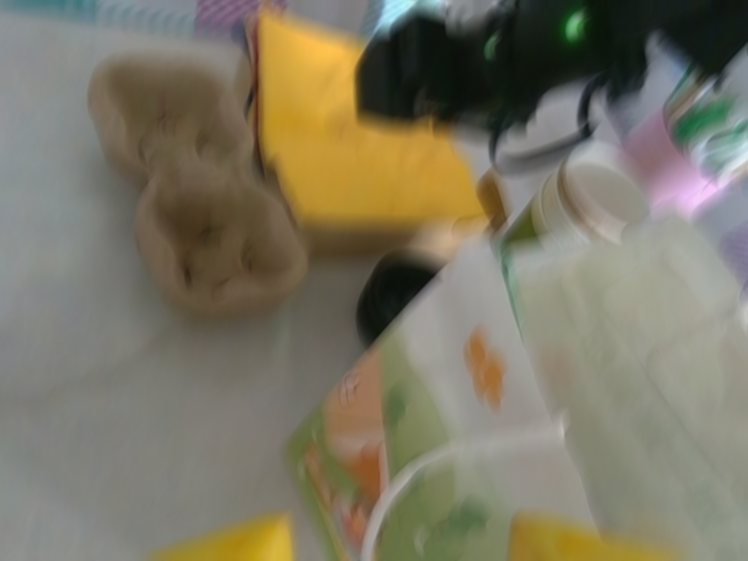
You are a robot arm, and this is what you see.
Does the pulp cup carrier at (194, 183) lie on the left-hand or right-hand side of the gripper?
Left!
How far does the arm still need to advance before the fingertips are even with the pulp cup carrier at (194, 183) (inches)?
Approx. 12.7 inches.
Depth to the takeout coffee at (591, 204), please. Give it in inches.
Around 16.7 inches.
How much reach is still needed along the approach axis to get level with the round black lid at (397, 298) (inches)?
About 13.9 inches along the axis.
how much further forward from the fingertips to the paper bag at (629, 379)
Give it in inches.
That'd be 6.8 inches.
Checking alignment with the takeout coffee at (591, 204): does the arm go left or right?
For the takeout coffee at (591, 204), it's right.
